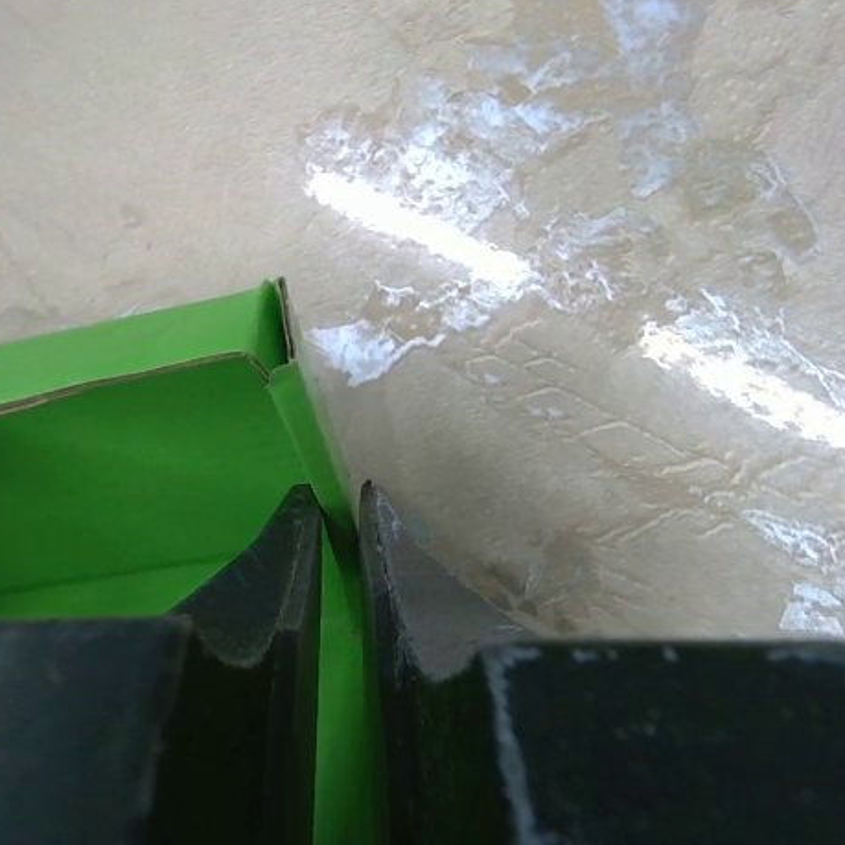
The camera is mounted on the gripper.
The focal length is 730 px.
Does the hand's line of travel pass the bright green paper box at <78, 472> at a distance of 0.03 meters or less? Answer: No
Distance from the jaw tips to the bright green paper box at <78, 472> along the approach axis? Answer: Approx. 0.006 meters
